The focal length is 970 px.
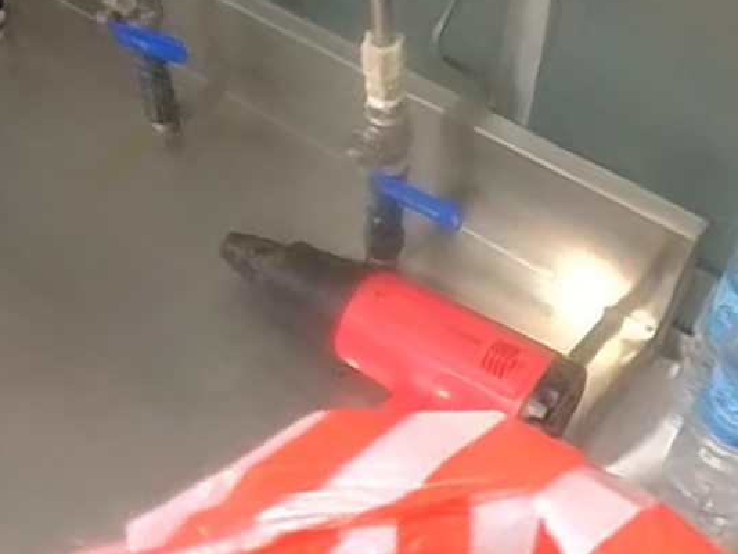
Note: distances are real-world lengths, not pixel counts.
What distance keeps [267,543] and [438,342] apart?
27.3 centimetres

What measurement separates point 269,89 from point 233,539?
622 millimetres

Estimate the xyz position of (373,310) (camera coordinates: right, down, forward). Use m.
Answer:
(0.002, 0.023, 0.637)

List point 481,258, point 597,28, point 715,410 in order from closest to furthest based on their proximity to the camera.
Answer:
point 715,410, point 597,28, point 481,258

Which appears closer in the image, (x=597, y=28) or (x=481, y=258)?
(x=597, y=28)

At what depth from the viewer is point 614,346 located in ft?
2.301

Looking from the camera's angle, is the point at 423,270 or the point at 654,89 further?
the point at 423,270

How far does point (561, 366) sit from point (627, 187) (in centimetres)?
13.6

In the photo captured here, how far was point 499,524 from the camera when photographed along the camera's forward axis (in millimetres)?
354

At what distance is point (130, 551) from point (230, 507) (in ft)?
0.129

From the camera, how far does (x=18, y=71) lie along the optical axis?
41.41 inches

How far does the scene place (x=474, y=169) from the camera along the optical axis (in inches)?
29.22

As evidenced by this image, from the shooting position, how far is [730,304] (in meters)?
0.596

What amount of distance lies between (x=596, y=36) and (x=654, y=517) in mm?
413

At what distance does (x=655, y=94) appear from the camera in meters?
0.684

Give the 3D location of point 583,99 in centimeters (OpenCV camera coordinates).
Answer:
(14.6, -12.1, 69.0)

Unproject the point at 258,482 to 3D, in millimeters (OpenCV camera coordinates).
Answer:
(-41, 76, 353)

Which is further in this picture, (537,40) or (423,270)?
(423,270)

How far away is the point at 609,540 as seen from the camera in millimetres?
330

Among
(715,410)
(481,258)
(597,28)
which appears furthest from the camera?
(481,258)

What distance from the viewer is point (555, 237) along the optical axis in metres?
0.745

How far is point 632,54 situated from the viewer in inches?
26.49

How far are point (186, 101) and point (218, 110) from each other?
0.107 ft
